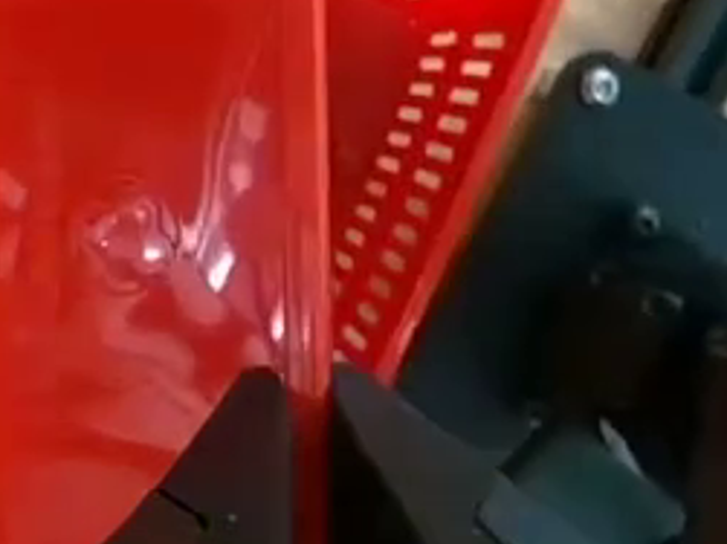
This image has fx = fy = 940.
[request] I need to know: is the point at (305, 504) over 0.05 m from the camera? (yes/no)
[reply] yes
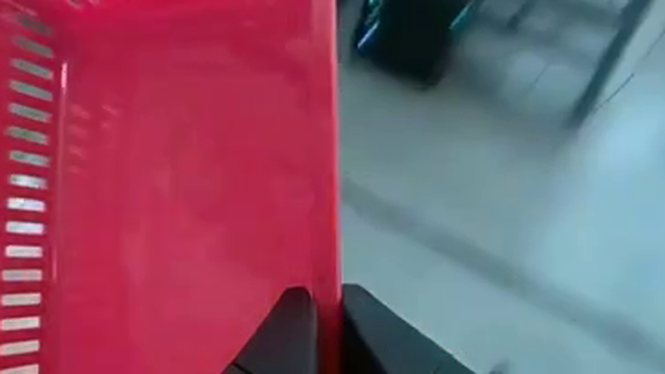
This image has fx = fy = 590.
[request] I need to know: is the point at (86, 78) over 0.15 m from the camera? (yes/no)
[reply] yes
